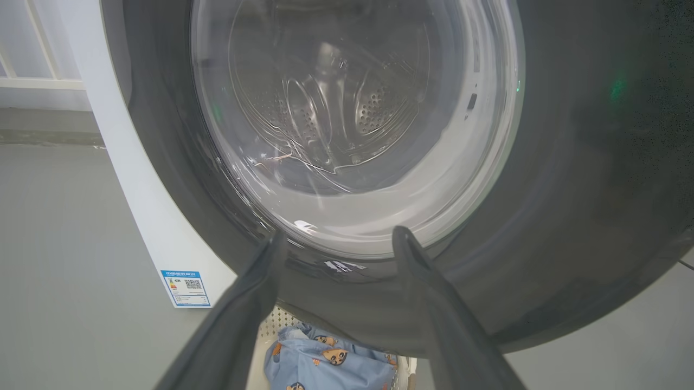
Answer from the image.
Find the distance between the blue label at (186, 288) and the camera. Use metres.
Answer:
roughly 0.487 metres
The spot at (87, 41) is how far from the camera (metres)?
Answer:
roughly 0.272 metres
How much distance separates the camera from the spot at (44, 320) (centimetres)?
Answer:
roughly 48.3 centimetres
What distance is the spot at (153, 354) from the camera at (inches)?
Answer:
roughly 18.2 inches
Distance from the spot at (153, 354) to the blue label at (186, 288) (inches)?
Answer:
roughly 4.8 inches
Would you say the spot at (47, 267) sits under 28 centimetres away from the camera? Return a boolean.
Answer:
false
